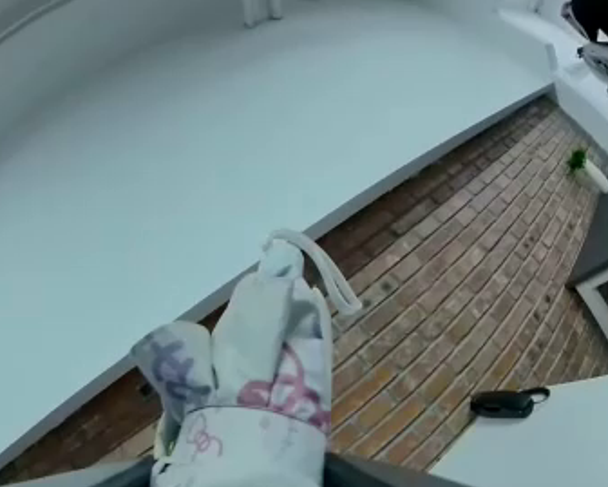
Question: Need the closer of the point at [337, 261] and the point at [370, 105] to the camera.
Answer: point at [337, 261]

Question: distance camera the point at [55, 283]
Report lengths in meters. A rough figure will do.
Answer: 0.55

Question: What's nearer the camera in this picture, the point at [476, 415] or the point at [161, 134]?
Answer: point at [476, 415]

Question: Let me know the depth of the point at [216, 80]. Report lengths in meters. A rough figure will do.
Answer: 1.10

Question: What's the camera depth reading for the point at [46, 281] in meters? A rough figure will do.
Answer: 0.55

